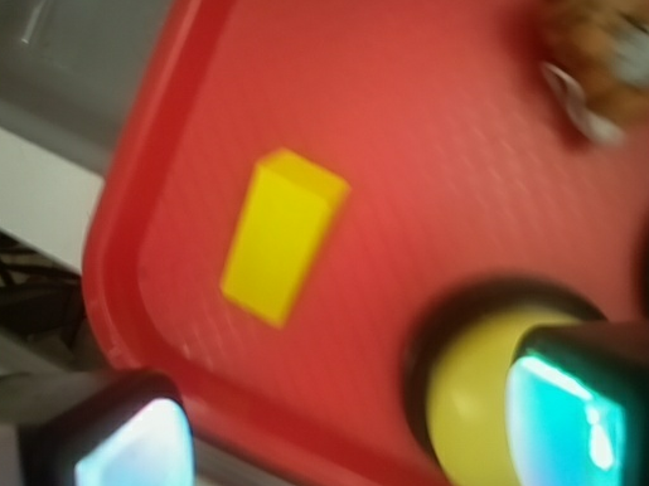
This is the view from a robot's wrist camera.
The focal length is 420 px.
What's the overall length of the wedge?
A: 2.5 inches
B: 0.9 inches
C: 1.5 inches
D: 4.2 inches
A
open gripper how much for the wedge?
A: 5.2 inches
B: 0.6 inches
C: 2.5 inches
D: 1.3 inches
D
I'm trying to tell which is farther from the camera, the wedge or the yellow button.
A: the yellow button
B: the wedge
B
